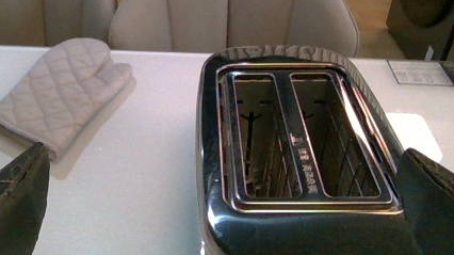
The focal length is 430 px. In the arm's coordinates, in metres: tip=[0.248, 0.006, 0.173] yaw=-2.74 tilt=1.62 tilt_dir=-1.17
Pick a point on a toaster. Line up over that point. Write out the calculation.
Toaster: at (305, 173)
Spot straight below the gripper: below the image
Error right in the image ~ 0.071 m
Error up in the image ~ 0.155 m
Image right, in the arm's axes = (cos(yaw), sin(yaw)) = (cos(-2.74), sin(-2.74)) = (-0.920, -0.391)
Image up, in the arm's axes = (-sin(yaw), cos(yaw)) = (0.391, -0.920)
Move = error right * image right + error up * image up = 0.071 * (-0.920, -0.391) + 0.155 * (0.391, -0.920) = (-0.005, -0.170) m
Target = tip + move = (0.248, 0.006) + (-0.005, -0.170) = (0.243, -0.164) m
Length of the move = sqrt((-0.005)**2 + (-0.170)**2) = 0.170 m
Lined up before moving (within 0.02 m)? 0.170 >= 0.02, so no
